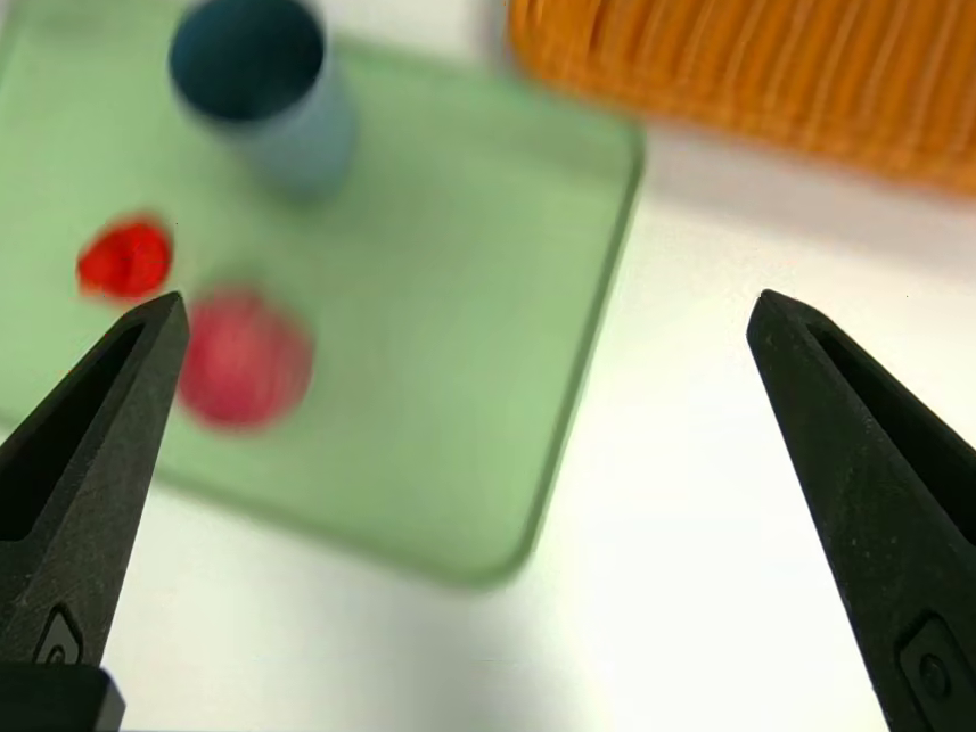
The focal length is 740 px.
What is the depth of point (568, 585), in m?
0.381
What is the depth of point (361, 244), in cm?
41.1
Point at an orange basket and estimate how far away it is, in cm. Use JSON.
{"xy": [910, 54], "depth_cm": 37.8}
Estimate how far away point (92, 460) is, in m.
0.083
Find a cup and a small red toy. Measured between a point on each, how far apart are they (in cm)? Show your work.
Cup: at (252, 56), depth ≈ 36.6 cm
Small red toy: at (125, 264), depth ≈ 39.4 cm
Difference across the image ≈ 12.4 cm
Depth difference = 39.4 − 36.6 = 2.8 cm
Straight-line distance = √(difference across the image² + depth difference²) = √(12.4² + 2.8²) = 12.7 cm
